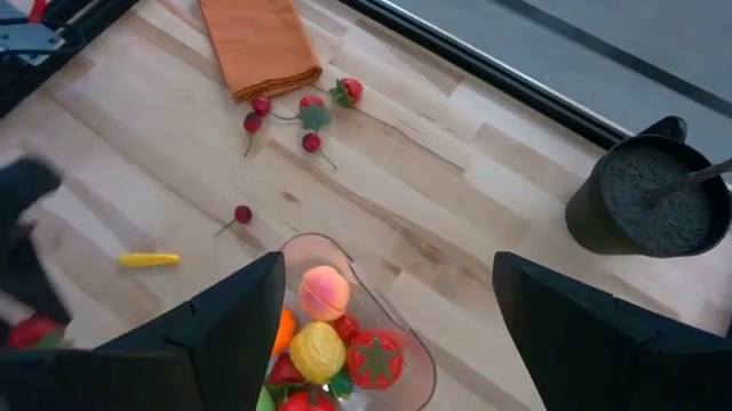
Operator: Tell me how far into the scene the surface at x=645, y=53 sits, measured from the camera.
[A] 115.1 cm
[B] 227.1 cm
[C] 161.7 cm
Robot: C
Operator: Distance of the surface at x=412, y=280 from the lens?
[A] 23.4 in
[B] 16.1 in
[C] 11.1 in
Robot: B
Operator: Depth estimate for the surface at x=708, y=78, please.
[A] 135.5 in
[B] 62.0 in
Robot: B
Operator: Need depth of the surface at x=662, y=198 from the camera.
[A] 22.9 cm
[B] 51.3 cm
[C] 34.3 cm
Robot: C
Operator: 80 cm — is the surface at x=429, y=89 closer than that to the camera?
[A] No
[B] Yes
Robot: B
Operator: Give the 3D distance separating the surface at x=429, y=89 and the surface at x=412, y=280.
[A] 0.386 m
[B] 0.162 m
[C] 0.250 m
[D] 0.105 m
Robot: C
